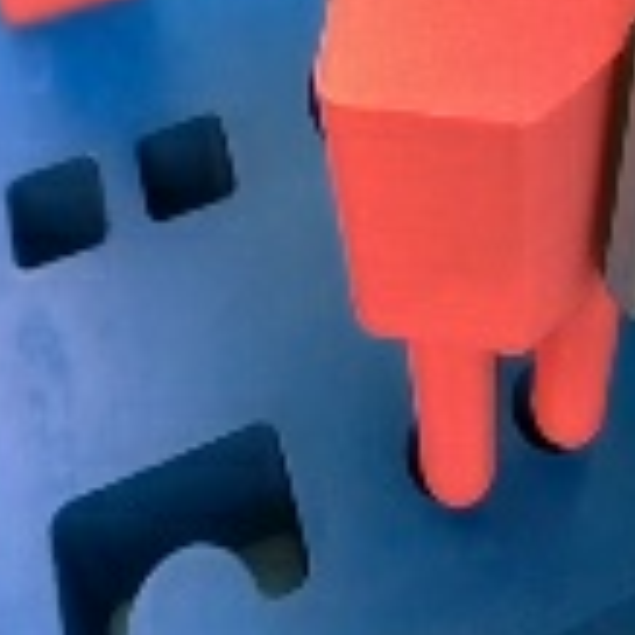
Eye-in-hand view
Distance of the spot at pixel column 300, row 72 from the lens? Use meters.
0.256 meters
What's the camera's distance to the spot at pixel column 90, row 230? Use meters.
0.268 meters
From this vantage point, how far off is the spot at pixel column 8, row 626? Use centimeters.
19.9 centimeters
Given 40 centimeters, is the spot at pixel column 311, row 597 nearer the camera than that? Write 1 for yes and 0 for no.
1
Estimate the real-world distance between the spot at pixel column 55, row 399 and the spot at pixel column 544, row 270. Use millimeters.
132 millimeters
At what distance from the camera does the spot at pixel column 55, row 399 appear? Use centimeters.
22.0 centimeters
